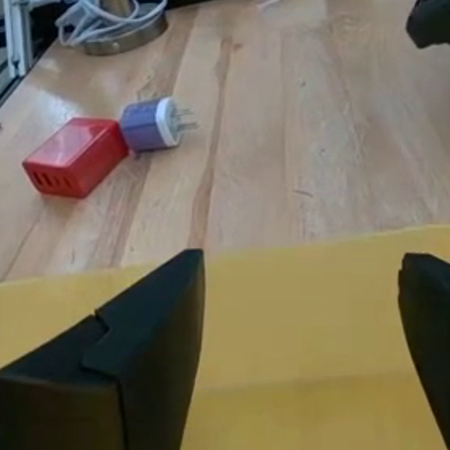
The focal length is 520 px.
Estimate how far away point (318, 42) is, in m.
0.45
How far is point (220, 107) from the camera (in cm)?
39.7
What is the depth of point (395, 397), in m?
0.19
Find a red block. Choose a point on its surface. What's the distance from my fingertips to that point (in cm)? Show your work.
Where the fingertips would meet: pixel (301, 270), depth ≈ 10.9 cm
Red block: pixel (79, 154), depth ≈ 33.6 cm
Ahead = object depth - fingertip depth = 33.6 - 10.9 = 22.7 cm
Right of the fingertips ≈ -12.0 cm
Down from the fingertips ≈ -3.6 cm
Straight-line distance = √(ahead² + right² + down²) = √(22.7² + (-12.0)² + (-3.6)²) = 25.9 cm
